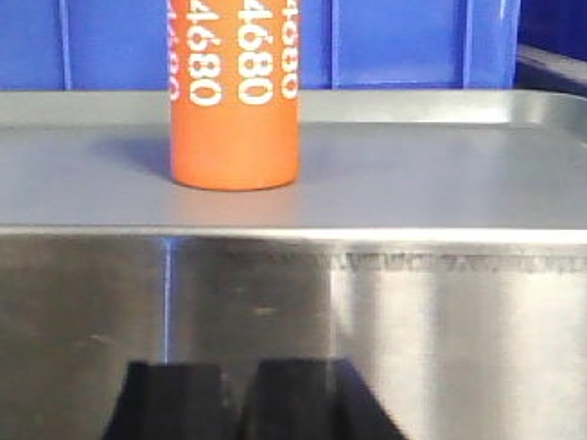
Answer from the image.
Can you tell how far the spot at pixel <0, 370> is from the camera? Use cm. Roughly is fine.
The camera is separated from the spot at pixel <0, 370> by 19 cm.

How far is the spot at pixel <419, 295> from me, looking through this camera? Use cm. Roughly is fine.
The distance between the lens and the spot at pixel <419, 295> is 19 cm.

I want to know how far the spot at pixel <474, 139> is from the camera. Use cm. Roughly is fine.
The distance between the lens and the spot at pixel <474, 139> is 41 cm.

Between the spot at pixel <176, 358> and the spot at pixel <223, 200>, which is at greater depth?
Between the spot at pixel <223, 200> and the spot at pixel <176, 358>, the one that lies farther from the camera is the spot at pixel <223, 200>.

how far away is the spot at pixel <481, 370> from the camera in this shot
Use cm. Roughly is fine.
The range from the camera to the spot at pixel <481, 370> is 19 cm.

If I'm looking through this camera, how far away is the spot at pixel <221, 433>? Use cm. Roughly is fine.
The photo places the spot at pixel <221, 433> at a depth of 10 cm.

